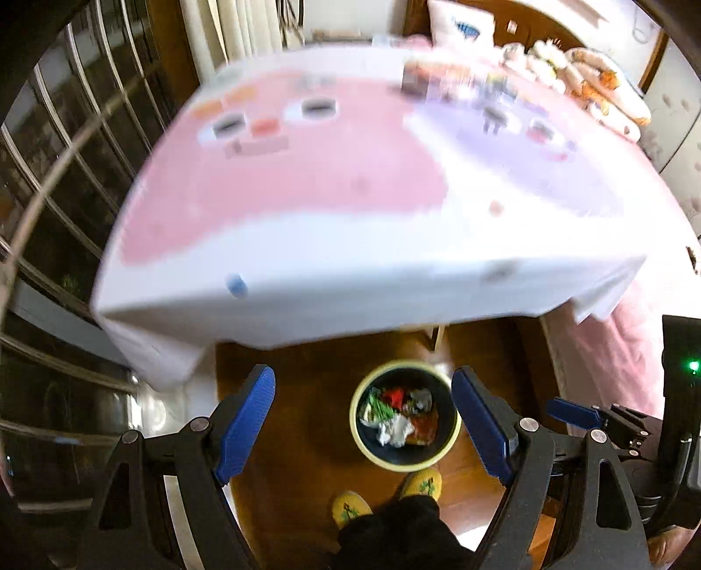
### Which of the point at (416, 500) and the point at (309, 327) is at the front, depth-wise?
a) the point at (416, 500)
b) the point at (309, 327)
b

### Which of the point at (295, 227) and the point at (321, 483) is at the front, depth-wise?
a) the point at (295, 227)
b) the point at (321, 483)
a

### Which of the point at (285, 246) and the point at (455, 132) is at the front, depth-wise?
a) the point at (455, 132)
b) the point at (285, 246)
b

